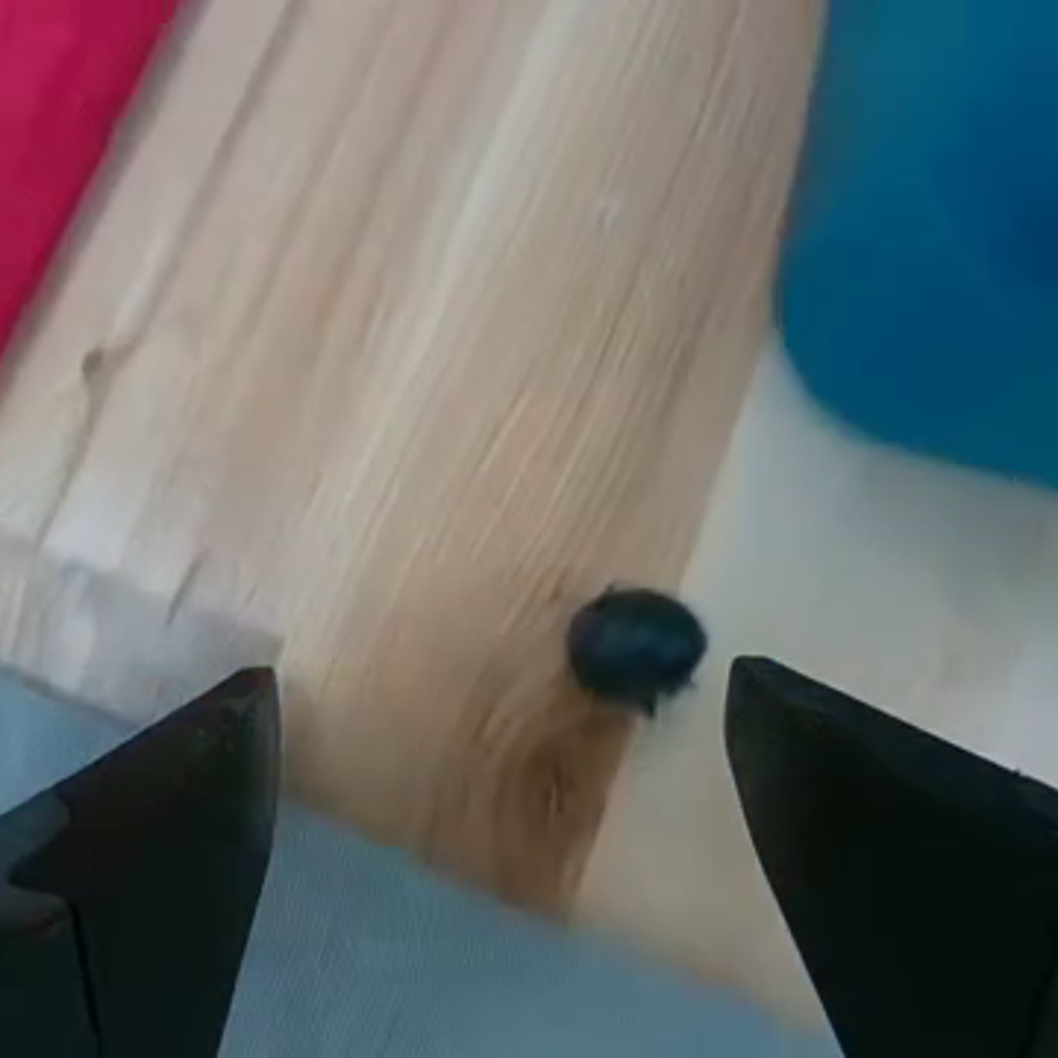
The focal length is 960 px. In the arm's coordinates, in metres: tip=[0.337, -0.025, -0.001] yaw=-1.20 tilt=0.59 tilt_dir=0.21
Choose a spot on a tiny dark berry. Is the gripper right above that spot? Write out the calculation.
Tiny dark berry: at (639, 645)
Going straight down, the gripper lands at: (485, 708)
Offset right in the image ≈ 0.018 m
Offset up in the image ≈ 0.007 m
Image right, in the arm's axes = (cos(yaw), sin(yaw)) = (cos(-1.20), sin(-1.20)) = (0.362, -0.932)
Image up, in the arm's axes = (-sin(yaw), cos(yaw)) = (0.932, 0.362)
Move = offset right × image right + offset up × image up = 0.018 × (0.362, -0.932) + 0.007 × (0.932, 0.362) = (0.013, -0.014) m
Goal = tip + move = (0.337, -0.025) + (0.013, -0.014) = (0.350, -0.039) m
Distance to move = √(0.013² + (-0.014)²) = 0.019 m
Lined up (within 0.02 m)? 0.019 < 0.02, so yes
